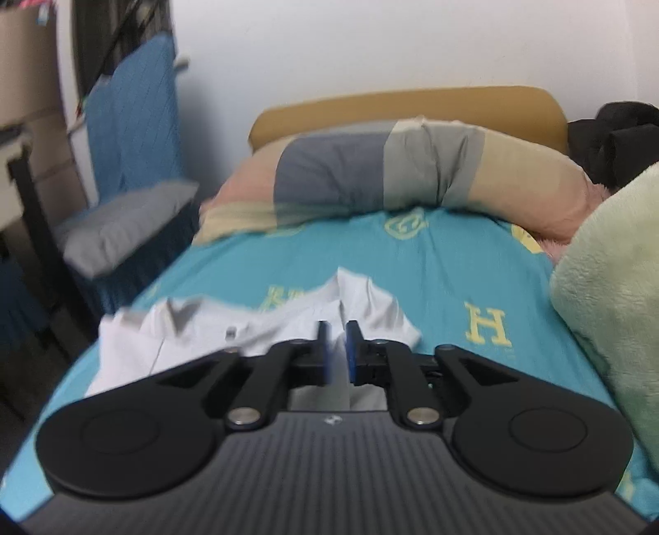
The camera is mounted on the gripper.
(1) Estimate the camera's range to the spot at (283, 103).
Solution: 0.776 m
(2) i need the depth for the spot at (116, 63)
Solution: 0.936 m
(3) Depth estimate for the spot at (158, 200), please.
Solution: 0.684 m
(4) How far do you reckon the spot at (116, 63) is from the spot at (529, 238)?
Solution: 1.690 m
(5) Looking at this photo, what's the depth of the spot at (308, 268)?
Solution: 0.347 m
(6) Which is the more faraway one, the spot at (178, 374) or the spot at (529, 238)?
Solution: The spot at (529, 238)
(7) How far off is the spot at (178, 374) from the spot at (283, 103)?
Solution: 0.854 m
